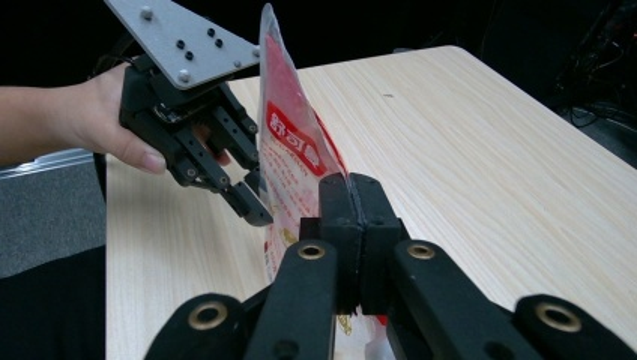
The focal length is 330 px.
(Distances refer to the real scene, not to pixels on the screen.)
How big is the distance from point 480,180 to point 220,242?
0.296 meters

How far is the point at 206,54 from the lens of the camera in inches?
7.13

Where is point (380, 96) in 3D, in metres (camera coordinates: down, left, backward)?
(-0.123, -0.093, -0.483)

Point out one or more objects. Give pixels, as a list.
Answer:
- red-lettered packet (296, 161)

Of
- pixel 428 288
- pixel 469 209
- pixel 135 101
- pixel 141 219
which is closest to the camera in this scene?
pixel 428 288

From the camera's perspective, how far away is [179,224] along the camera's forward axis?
0.319 meters

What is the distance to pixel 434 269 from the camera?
66 mm

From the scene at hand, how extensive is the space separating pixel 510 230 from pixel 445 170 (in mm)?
95

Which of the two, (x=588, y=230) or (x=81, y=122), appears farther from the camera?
(x=588, y=230)

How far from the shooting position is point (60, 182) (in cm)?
112.0

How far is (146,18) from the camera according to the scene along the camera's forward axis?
0.546 ft

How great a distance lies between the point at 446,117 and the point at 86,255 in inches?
19.37

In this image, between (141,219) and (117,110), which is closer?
(117,110)

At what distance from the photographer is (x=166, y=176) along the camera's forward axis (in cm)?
36.0

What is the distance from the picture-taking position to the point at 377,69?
53.5 centimetres

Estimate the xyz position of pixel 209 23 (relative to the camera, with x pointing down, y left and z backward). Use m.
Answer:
(-0.090, 0.062, -0.186)

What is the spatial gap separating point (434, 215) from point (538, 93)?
1.397 m

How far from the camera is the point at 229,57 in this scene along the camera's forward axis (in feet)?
0.619
